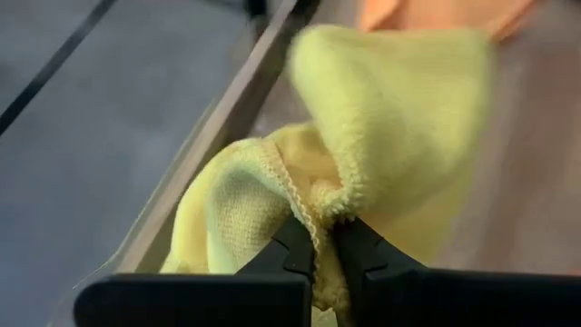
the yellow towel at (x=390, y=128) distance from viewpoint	110 mm.
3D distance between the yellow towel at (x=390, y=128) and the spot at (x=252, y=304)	91 mm.
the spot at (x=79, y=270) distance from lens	1105 mm.
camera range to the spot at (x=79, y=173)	1226 mm.
